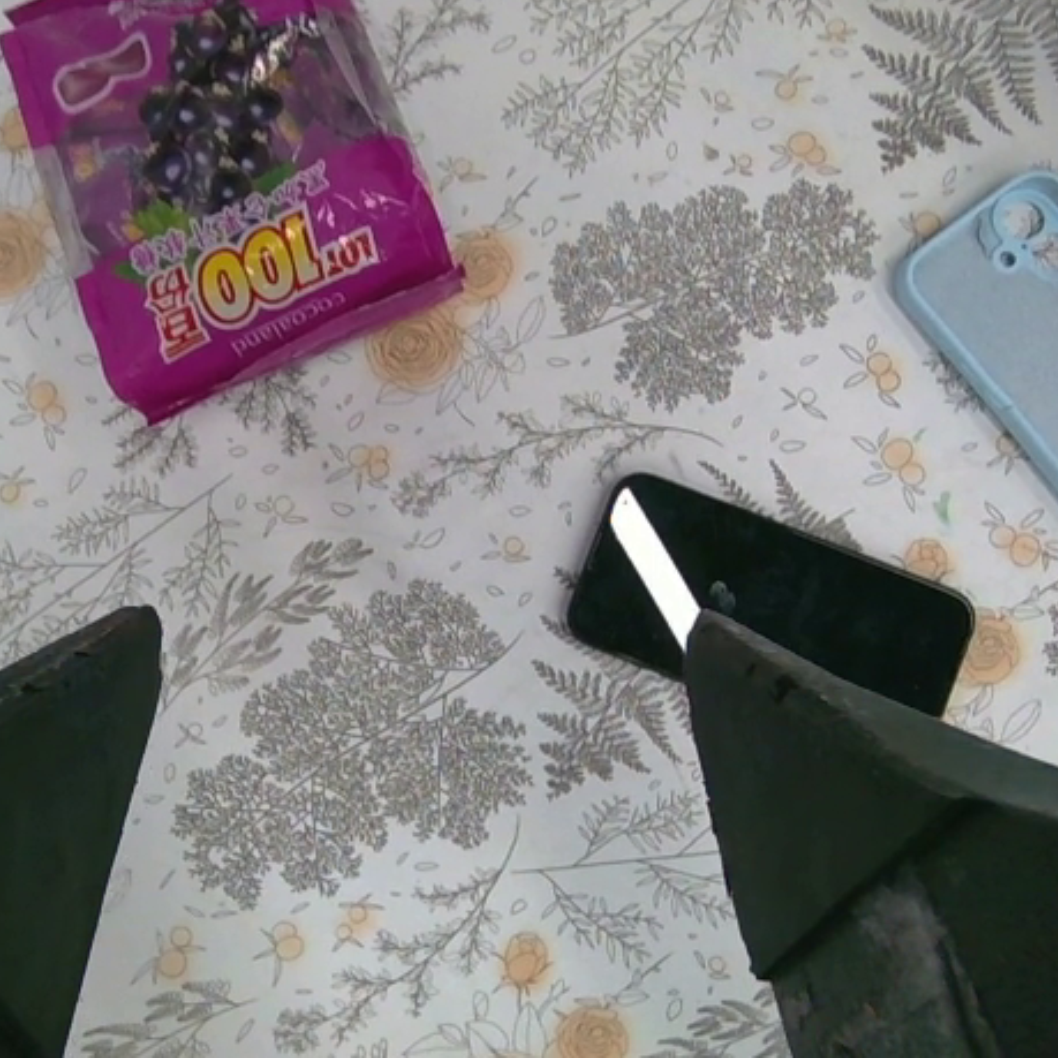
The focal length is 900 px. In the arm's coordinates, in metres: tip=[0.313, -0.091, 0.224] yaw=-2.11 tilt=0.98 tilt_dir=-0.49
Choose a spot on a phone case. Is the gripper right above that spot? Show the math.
Phone case: at (1031, 296)
Where the gripper would land: (454, 621)
Offset right in the image ≈ 0.227 m
Offset up in the image ≈ 0.130 m
Image right, in the arm's axes = (cos(yaw), sin(yaw)) = (cos(-2.11), sin(-2.11)) = (-0.513, -0.858)
Image up, in the arm's axes = (-sin(yaw), cos(yaw)) = (0.858, -0.513)
Move = offset right × image right + offset up × image up = 0.227 × (-0.513, -0.858) + 0.130 × (0.858, -0.513) = (-0.005, -0.261) m
New position = tip + move = (0.313, -0.091) + (-0.005, -0.261) = (0.308, -0.352) m
Distance to move = √((-0.005)² + (-0.261)²) = 0.261 m
Lined up (within 0.02 m)? 0.261 ≥ 0.02, so no
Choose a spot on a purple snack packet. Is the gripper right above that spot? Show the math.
Purple snack packet: at (247, 222)
Where the gripper would land: (454, 621)
Offset right in the image ≈ -0.067 m
Offset up in the image ≈ 0.131 m
Image right, in the arm's axes = (cos(yaw), sin(yaw)) = (cos(-2.11), sin(-2.11)) = (-0.513, -0.858)
Image up, in the arm's axes = (-sin(yaw), cos(yaw)) = (0.858, -0.513)
Move = offset right × image right + offset up × image up = -0.067 × (-0.513, -0.858) + 0.131 × (0.858, -0.513) = (0.147, -0.010) m
New position = tip + move = (0.313, -0.091) + (0.147, -0.010) = (0.460, -0.101) m
Distance to move = √(0.147² + (-0.010)²) = 0.147 m
Lined up (within 0.02 m)? 0.147 ≥ 0.02, so no
